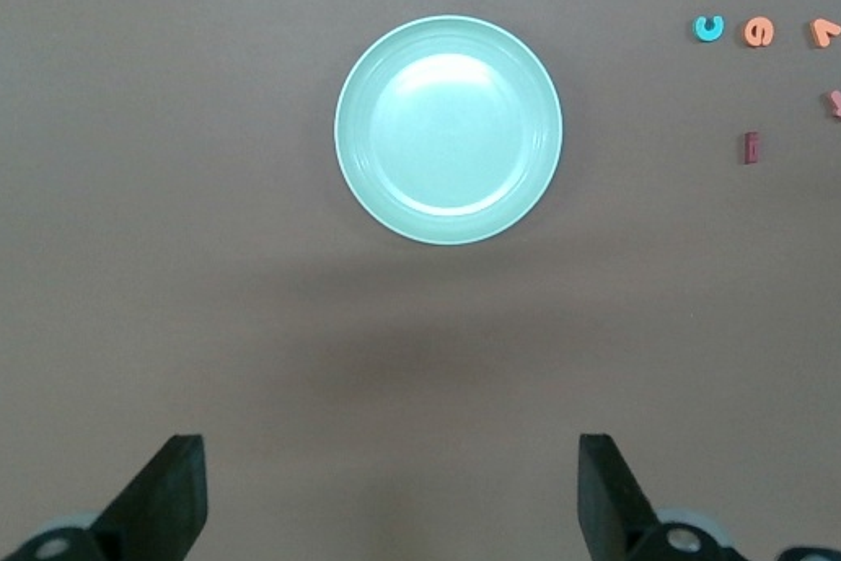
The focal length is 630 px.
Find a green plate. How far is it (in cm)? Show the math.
Pixel: (449, 119)
Endpoints: (368, 210), (529, 48)
Size in the image = √((529 − 368)² + (210 − 48)²) = 228 px
True size ≈ 19.7 cm
Distance = focal length × true size ÷ size in the image = 630 × 19.7 ÷ 228 = 54.4 cm
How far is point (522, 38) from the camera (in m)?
0.562
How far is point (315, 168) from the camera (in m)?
0.576
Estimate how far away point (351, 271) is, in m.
0.590
